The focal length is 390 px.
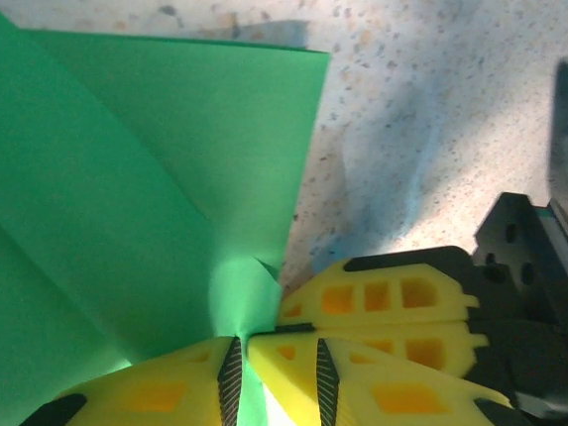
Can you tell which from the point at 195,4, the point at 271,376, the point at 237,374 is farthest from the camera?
the point at 271,376

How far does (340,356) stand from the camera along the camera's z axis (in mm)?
77

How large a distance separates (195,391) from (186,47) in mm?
59

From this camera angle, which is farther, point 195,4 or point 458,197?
point 458,197

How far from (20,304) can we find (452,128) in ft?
0.560

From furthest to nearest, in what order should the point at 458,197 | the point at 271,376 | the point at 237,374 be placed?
the point at 458,197
the point at 271,376
the point at 237,374

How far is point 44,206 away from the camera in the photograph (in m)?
0.059

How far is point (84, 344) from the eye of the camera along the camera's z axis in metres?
0.075

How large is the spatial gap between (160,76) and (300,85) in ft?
0.117

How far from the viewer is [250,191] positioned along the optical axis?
0.093m

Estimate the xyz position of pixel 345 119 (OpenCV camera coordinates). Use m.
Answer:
(0.018, -0.027, 0.113)

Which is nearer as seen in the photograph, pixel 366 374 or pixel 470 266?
pixel 366 374

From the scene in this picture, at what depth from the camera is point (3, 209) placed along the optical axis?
0.056 m

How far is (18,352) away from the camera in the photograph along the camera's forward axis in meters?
0.066

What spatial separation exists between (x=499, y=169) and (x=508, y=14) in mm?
121

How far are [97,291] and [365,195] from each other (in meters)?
0.097

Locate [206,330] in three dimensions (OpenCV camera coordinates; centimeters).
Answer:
(-2.0, 3.1, 10.0)

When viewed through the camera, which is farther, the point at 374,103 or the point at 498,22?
the point at 498,22

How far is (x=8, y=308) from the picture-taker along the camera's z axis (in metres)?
0.062

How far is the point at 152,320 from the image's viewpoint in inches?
3.32

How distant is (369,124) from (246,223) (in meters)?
0.054

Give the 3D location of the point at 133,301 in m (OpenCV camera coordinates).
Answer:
(-0.031, 0.018, 0.079)

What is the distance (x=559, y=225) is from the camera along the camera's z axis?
0.123 metres
